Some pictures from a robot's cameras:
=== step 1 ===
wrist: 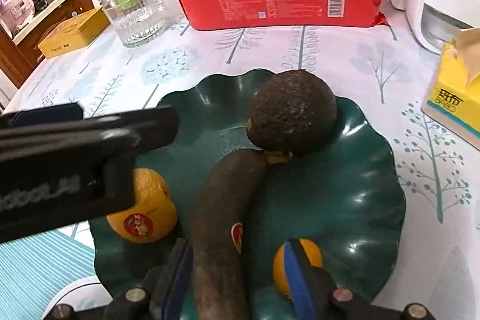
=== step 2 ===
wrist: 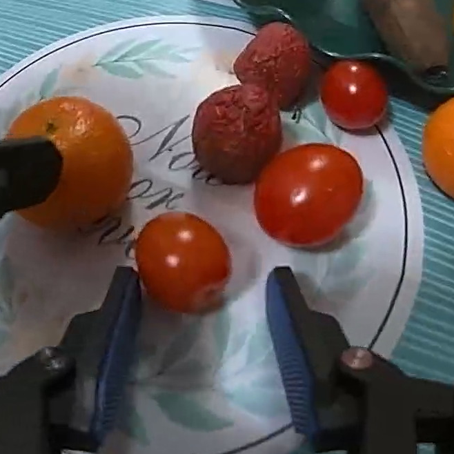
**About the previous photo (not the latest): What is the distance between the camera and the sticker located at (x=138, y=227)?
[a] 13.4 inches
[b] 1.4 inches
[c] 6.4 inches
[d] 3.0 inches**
c

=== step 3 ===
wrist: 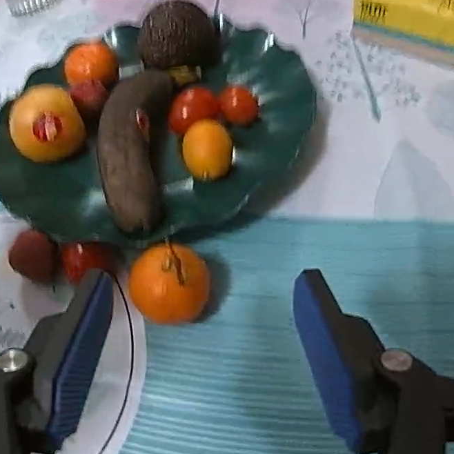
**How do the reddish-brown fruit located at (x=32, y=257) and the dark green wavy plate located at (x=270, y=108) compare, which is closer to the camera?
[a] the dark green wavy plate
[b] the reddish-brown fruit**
b

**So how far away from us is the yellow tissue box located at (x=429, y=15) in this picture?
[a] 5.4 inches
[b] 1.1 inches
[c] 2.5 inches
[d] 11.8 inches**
d

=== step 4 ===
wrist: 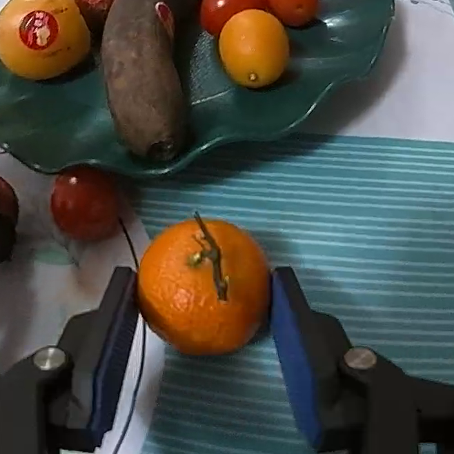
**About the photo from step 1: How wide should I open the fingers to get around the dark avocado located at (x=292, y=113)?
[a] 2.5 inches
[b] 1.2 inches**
a

